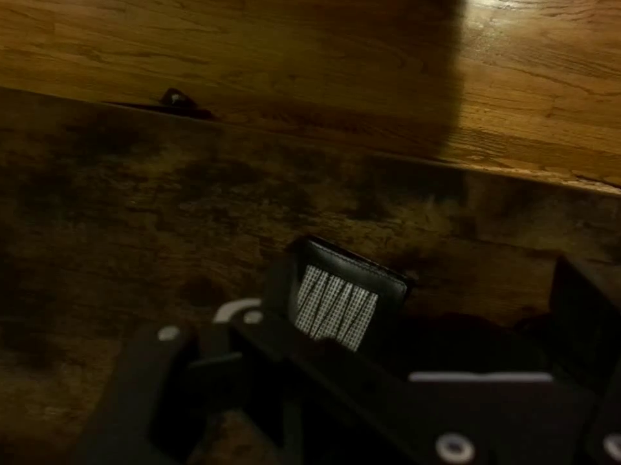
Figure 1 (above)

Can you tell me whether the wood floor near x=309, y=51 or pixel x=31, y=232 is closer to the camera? pixel x=31, y=232
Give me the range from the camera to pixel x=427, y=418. about 0.076 m
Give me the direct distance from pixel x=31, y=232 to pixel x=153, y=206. about 0.100 m
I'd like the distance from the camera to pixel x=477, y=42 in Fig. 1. about 1.022 m
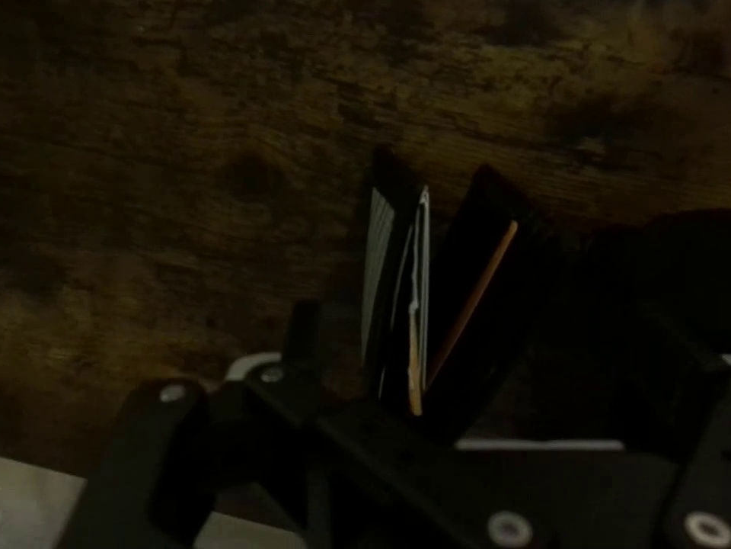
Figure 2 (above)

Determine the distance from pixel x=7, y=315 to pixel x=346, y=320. about 0.209 m
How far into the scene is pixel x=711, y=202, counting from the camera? about 0.248 m
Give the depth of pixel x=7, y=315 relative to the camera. about 0.340 m
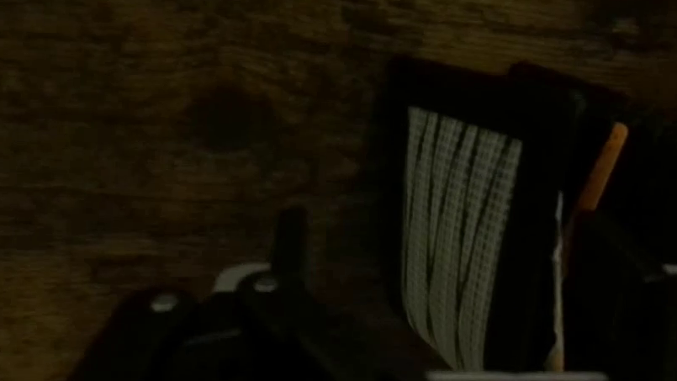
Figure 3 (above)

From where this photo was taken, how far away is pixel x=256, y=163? about 0.237 m
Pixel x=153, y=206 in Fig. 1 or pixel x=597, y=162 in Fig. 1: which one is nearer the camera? pixel x=153, y=206 in Fig. 1
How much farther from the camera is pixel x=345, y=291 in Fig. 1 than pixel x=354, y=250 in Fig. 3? 0.086 m
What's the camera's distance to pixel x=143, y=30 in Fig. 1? about 1.096 m
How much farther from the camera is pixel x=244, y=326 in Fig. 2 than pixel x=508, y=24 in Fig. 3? 0.074 m
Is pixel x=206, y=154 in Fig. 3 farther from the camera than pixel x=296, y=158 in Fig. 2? no
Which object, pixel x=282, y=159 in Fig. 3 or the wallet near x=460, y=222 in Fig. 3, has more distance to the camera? pixel x=282, y=159 in Fig. 3
